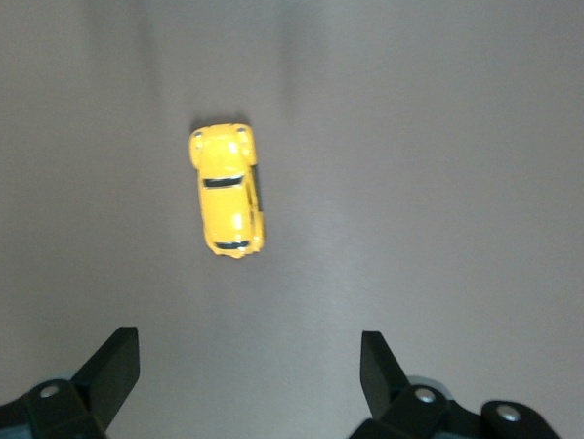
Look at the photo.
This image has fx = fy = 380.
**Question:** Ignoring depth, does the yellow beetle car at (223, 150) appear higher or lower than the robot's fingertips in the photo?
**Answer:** higher

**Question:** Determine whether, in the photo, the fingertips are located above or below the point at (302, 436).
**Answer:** above

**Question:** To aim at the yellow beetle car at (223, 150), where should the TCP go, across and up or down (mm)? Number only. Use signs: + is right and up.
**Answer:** -27, 94

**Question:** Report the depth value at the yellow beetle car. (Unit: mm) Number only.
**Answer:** 273

